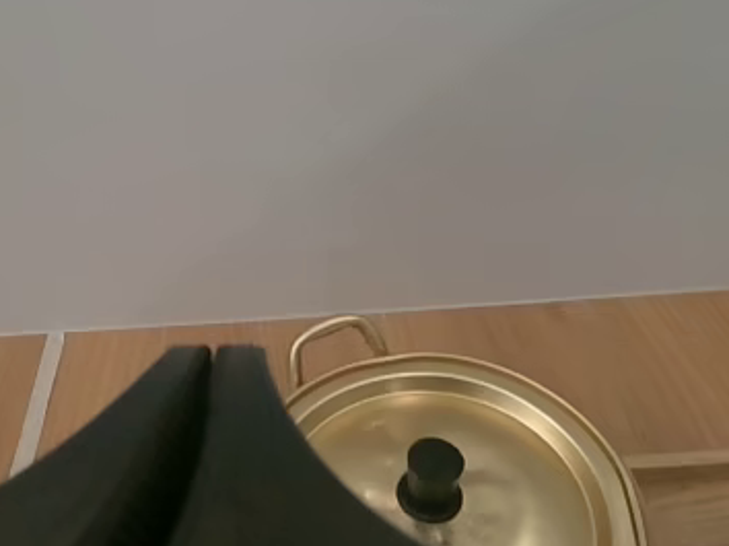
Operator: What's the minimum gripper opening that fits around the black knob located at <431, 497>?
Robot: 2.2 cm
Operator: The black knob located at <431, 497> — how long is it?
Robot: 3.2 cm
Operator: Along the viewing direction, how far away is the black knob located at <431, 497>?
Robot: 31.8 cm
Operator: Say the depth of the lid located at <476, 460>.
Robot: 35.0 cm
